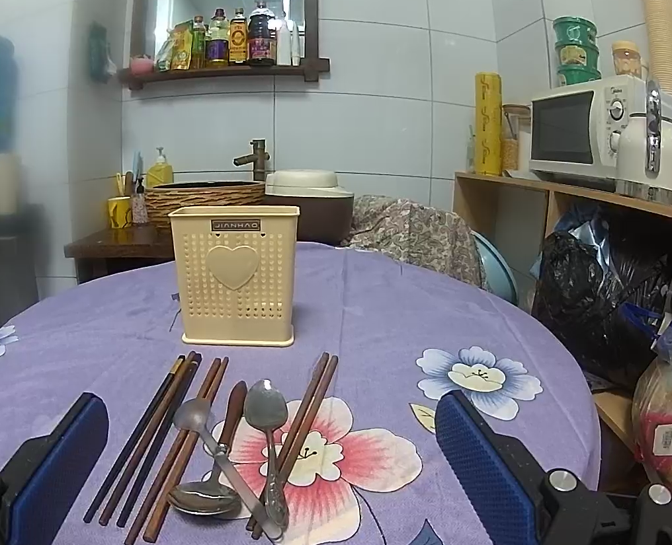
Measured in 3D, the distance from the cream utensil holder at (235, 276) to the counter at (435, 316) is 0.293 metres.
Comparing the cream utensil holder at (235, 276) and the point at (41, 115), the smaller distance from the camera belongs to the cream utensil holder at (235, 276).
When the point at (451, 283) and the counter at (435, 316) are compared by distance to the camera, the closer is the counter at (435, 316).
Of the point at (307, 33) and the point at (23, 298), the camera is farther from the point at (307, 33).
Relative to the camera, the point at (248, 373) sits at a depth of 0.399 metres.
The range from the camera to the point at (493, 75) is 1.209 metres.
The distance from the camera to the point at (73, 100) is 0.954 metres.
